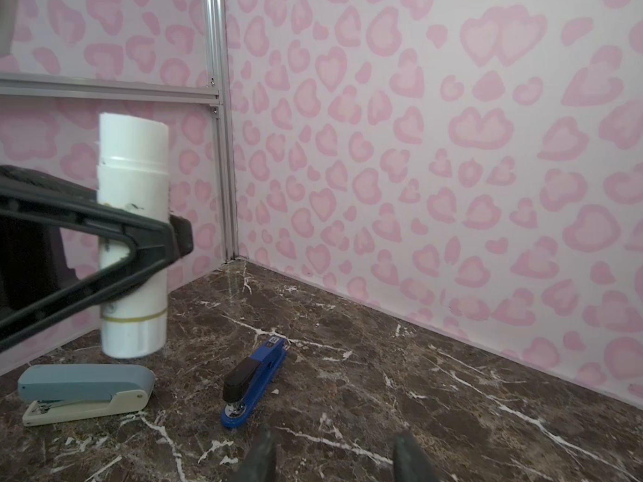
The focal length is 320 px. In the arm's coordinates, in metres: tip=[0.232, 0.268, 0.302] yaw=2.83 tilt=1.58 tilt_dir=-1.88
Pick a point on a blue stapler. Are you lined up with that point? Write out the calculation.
Blue stapler: pixel (257, 376)
Where the gripper would land, going straight down: below the image
Offset right in the image ≈ -0.099 m
Offset up in the image ≈ 0.281 m
Image right, in the arm's axes = (cos(yaw), sin(yaw)) = (cos(2.83), sin(2.83)) = (-0.952, 0.307)
Image up, in the arm's axes = (-sin(yaw), cos(yaw)) = (-0.307, -0.952)
Move = offset right · image right + offset up · image up = -0.099 · (-0.952, 0.307) + 0.281 · (-0.307, -0.952) = (0.008, -0.298) m
Target = tip + move = (0.232, 0.268) + (0.008, -0.298) = (0.240, -0.030) m
Length of the move = √(0.008² + (-0.298)²) = 0.298 m
Lined up (within 0.02 m)? 0.298 ≥ 0.02, so no
